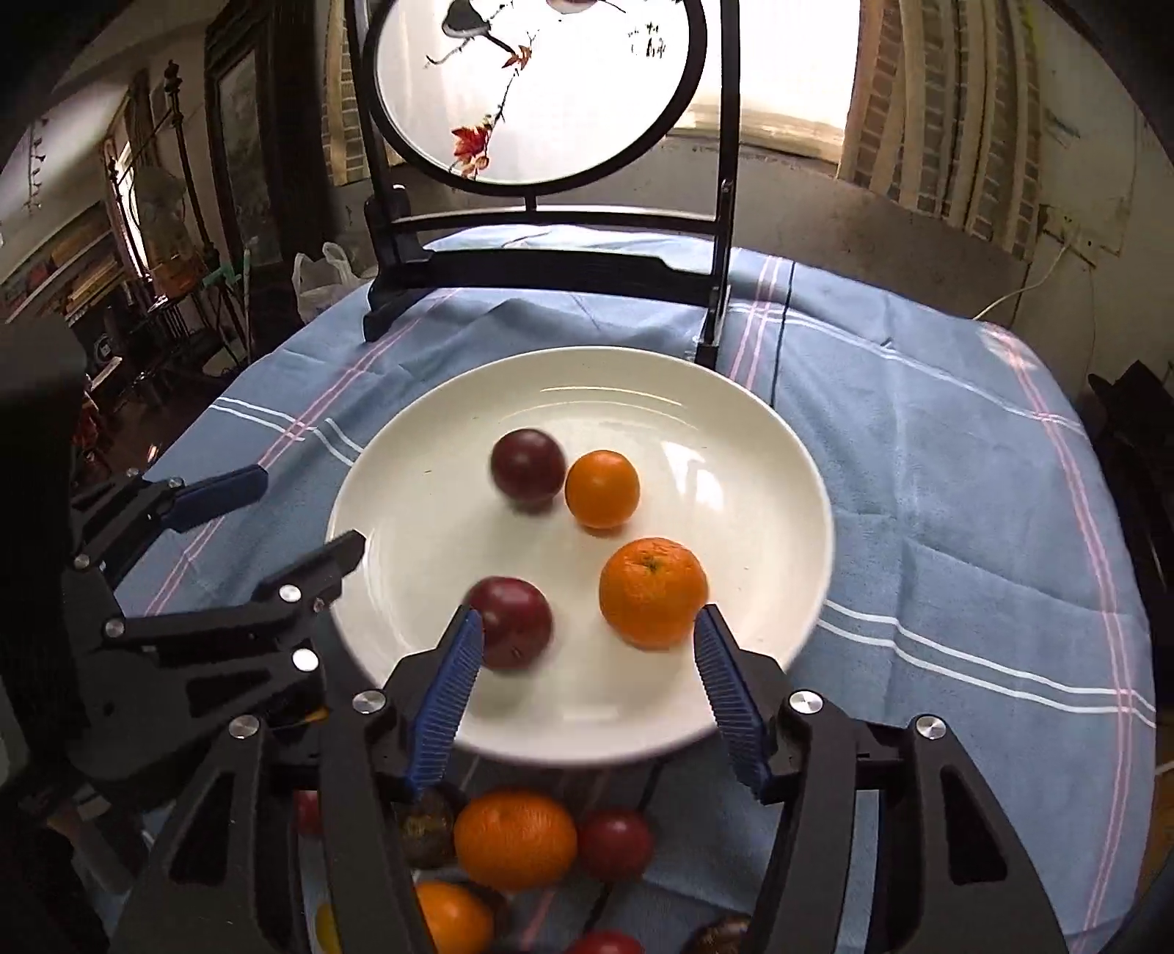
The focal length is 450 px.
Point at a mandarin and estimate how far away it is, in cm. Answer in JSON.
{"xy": [654, 588], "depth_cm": 16.9}
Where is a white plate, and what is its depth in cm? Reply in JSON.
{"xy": [731, 485], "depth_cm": 24.5}
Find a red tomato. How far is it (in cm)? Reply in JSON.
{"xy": [613, 836], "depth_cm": 12.5}
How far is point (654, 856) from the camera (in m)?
0.13
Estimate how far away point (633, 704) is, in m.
0.17
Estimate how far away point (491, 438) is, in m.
0.28
